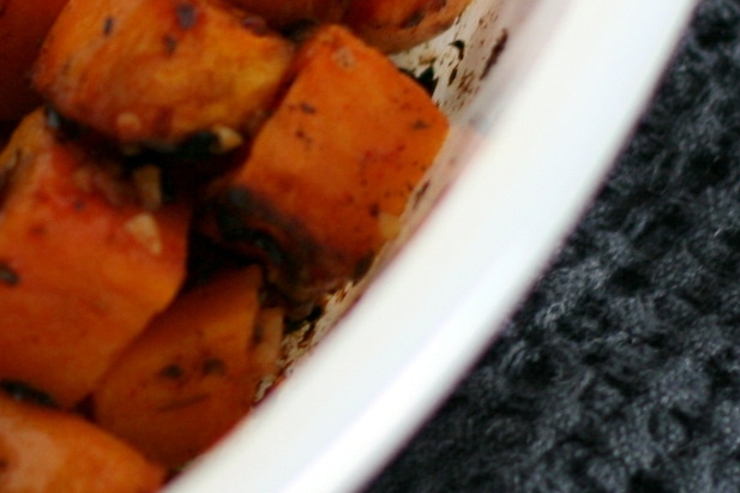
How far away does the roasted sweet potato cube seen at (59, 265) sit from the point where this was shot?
198 mm

